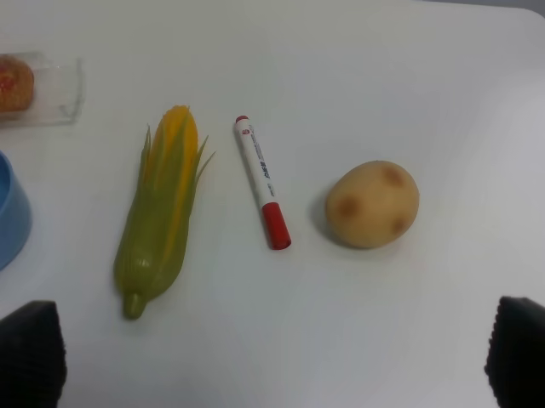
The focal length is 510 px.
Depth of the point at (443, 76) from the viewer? approx. 539 millimetres
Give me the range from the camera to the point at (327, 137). approx. 489 millimetres
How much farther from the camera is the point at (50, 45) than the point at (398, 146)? approx. 77 millimetres
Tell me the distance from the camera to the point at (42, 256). approx. 415 millimetres
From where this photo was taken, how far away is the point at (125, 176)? approx. 462 millimetres
